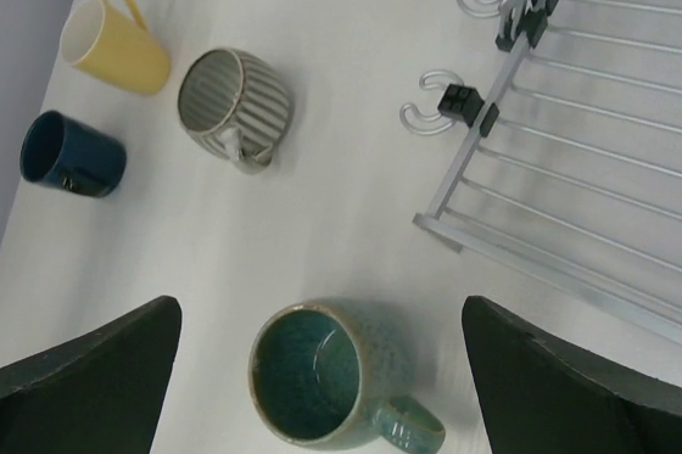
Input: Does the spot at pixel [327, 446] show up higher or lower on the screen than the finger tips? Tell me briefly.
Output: In the picture, the spot at pixel [327, 446] appears lower than the finger tips.
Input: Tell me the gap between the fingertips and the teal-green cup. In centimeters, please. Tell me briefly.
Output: About 24.2cm straight-line.
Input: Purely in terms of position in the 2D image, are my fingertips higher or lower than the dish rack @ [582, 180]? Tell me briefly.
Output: The fingertips are lower in the 2D image.
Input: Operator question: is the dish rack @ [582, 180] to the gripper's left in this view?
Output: no
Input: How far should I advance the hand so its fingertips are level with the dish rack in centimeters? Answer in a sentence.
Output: I'd say 16.0cm.
